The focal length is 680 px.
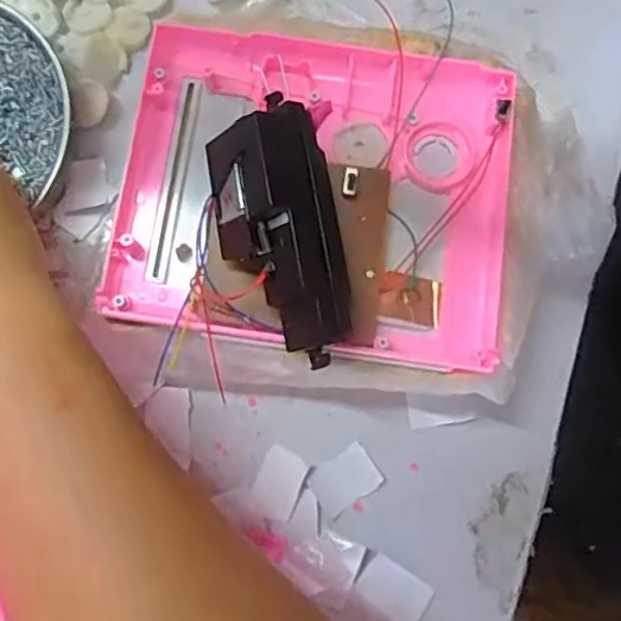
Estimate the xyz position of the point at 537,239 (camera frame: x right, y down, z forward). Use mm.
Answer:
(97, -31, 295)

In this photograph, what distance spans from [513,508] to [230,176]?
193 mm

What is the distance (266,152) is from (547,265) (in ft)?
0.44

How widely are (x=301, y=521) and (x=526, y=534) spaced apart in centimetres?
10.0

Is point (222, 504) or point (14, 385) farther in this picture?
point (222, 504)

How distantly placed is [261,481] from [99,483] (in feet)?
0.41

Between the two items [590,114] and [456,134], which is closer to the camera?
[456,134]

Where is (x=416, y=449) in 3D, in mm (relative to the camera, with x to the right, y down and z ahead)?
(47, 61, 316)

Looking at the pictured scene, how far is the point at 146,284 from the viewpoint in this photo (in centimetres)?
28.6

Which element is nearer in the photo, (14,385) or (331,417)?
(14,385)

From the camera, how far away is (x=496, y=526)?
12.43 inches

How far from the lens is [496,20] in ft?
1.12

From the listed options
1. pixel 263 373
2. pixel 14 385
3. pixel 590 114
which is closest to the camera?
pixel 14 385

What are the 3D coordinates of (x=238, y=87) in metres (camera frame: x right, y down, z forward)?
(-0.033, -0.101, 0.297)

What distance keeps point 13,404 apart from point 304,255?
115 millimetres

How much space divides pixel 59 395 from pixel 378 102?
186mm

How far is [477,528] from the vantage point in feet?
1.04

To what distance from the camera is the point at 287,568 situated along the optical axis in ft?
0.99

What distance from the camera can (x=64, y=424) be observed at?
0.20 meters

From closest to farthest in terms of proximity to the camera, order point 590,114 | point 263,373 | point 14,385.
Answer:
point 14,385 → point 263,373 → point 590,114

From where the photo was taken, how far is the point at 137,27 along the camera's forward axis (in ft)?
1.07

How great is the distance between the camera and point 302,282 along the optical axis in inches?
10.30

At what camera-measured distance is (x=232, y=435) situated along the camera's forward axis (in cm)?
31.4
